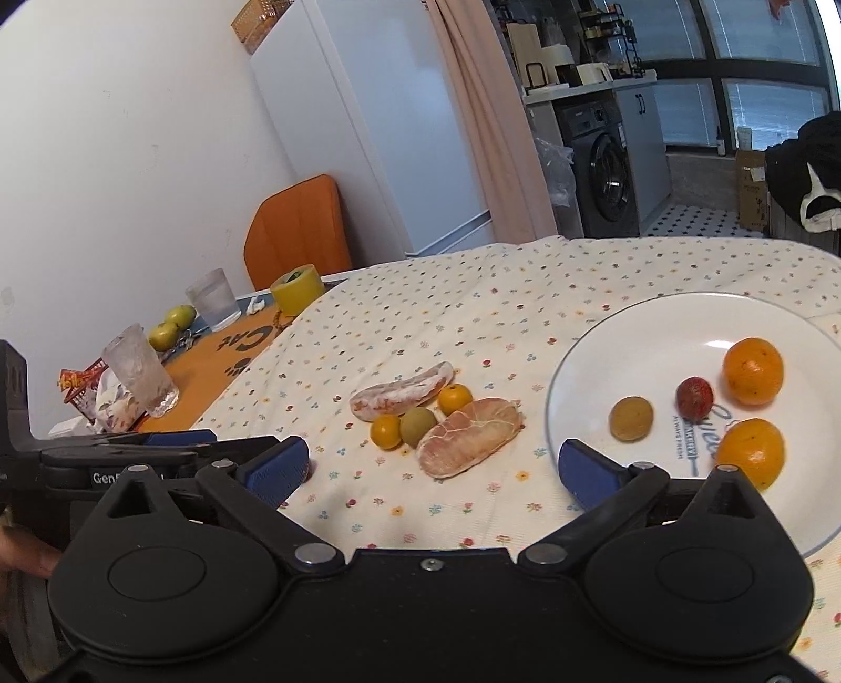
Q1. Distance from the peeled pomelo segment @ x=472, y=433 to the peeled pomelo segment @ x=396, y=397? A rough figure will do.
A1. 7 centimeters

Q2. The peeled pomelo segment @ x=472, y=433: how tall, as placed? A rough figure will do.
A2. 2 centimeters

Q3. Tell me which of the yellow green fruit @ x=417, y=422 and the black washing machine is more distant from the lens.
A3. The black washing machine

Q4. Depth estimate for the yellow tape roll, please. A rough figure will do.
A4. 55 centimeters

